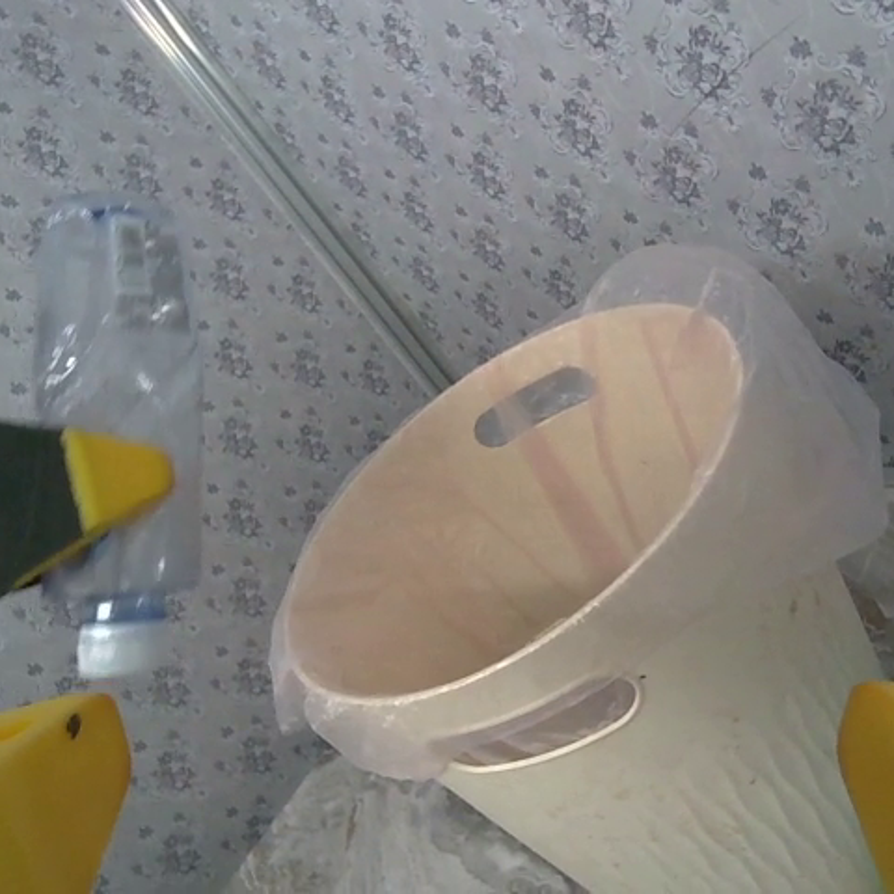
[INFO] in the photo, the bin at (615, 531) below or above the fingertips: above
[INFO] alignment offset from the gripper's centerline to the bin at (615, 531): right: 10.0cm, down: 20.4cm
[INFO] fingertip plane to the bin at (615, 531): 37.6cm
